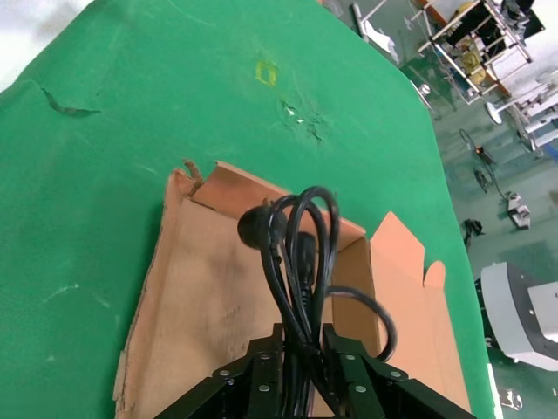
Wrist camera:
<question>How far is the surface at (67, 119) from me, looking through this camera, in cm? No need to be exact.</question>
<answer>26</answer>
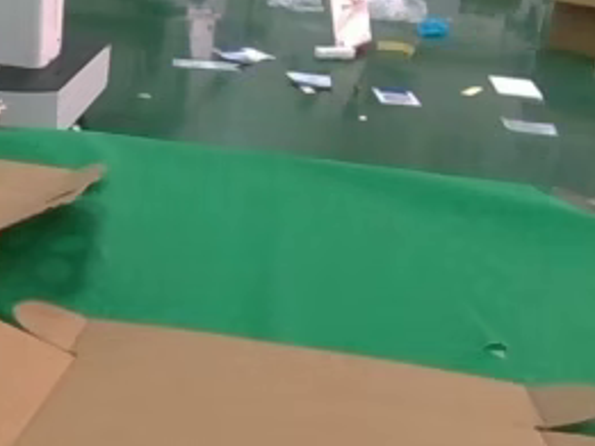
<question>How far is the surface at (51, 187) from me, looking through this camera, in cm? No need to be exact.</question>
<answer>60</answer>
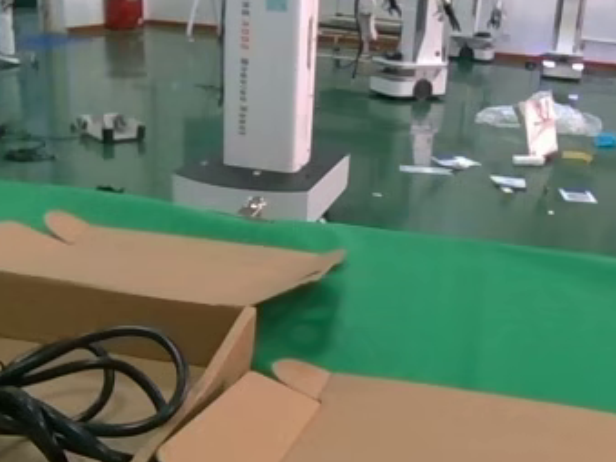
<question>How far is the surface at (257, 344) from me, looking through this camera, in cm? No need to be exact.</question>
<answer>55</answer>
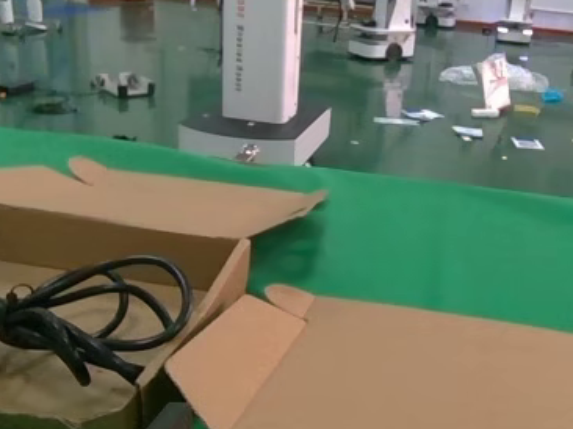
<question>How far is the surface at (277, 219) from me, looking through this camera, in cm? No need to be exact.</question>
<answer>56</answer>
